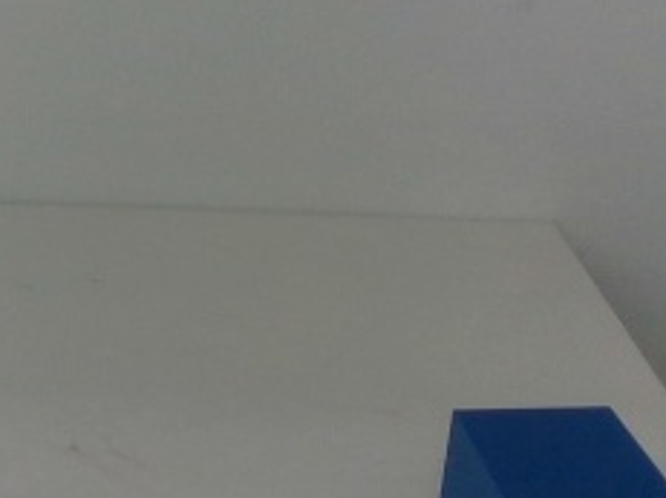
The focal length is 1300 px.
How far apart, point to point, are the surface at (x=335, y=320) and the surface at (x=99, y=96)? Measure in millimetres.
172 mm.

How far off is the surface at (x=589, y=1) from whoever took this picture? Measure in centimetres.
64.6 cm.

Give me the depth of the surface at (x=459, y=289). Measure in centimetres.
61.2 cm.

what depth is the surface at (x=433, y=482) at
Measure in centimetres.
46.3 cm.

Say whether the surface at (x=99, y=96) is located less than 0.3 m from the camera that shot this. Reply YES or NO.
NO.

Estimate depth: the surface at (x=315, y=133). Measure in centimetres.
65.9 cm.

